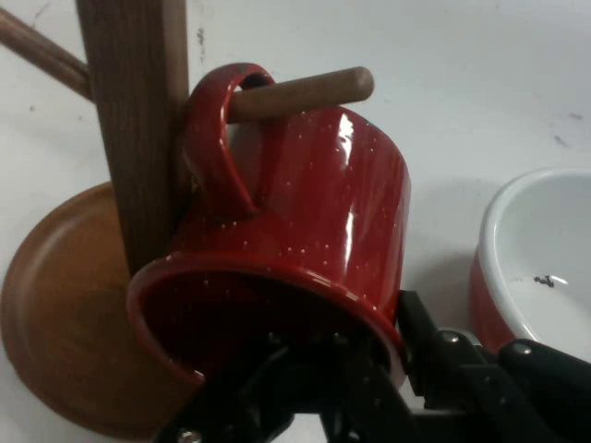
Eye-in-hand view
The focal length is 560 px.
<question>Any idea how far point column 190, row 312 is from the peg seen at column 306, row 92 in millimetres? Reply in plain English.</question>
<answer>Roughly 89 millimetres in a straight line.</answer>
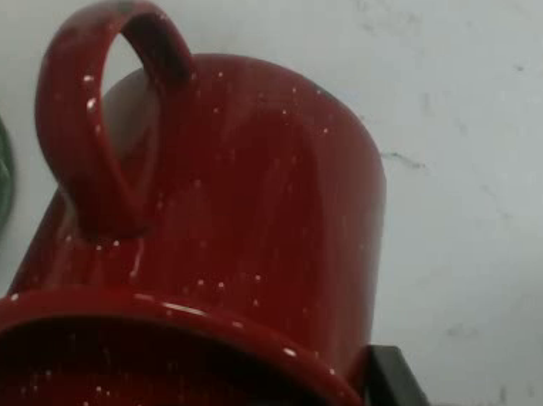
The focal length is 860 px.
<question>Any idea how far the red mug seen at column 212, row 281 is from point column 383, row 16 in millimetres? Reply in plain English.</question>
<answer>Roughly 182 millimetres in a straight line.</answer>
